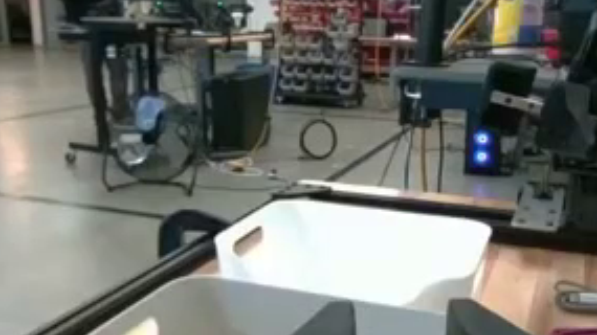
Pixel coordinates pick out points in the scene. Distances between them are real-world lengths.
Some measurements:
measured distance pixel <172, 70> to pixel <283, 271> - 4.2 m
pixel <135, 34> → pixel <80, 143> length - 0.7 m
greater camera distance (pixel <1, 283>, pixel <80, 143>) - pixel <80, 143>
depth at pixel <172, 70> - 4.7 m
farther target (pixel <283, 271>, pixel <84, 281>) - pixel <84, 281>
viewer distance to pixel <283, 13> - 5.2 m
